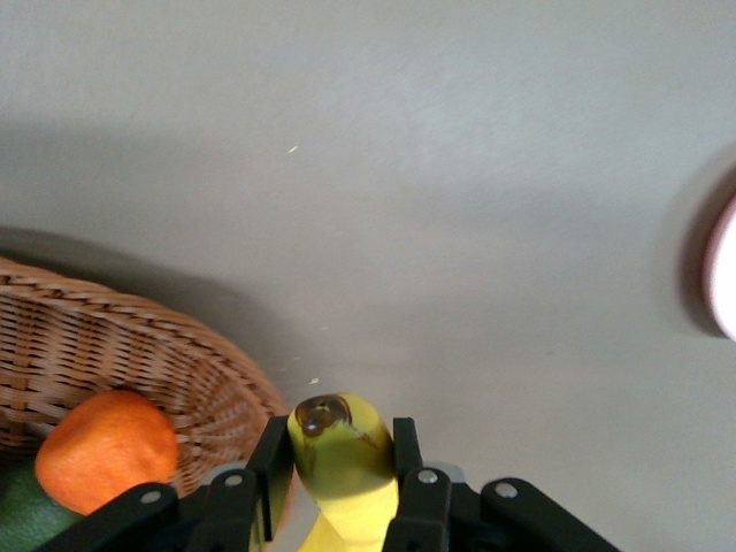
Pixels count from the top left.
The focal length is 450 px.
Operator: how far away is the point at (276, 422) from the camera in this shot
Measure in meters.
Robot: Approx. 0.153 meters.
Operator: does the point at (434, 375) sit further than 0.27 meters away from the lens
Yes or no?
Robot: Yes.
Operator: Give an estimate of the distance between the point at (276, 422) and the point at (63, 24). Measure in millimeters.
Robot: Approx. 255 millimeters.
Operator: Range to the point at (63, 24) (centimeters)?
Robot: Approx. 24.7 centimeters.
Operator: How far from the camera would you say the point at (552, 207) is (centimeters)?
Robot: Approx. 35.3 centimeters.
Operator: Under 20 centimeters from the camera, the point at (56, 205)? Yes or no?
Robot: No.
